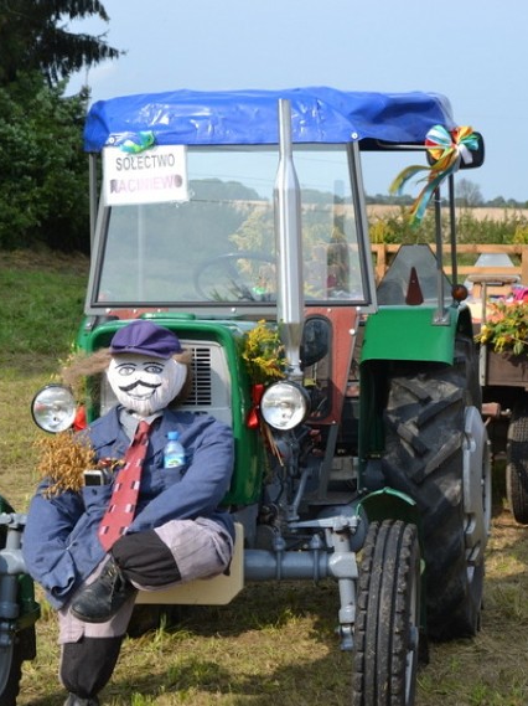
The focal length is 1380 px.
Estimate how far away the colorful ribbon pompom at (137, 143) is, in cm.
516.0
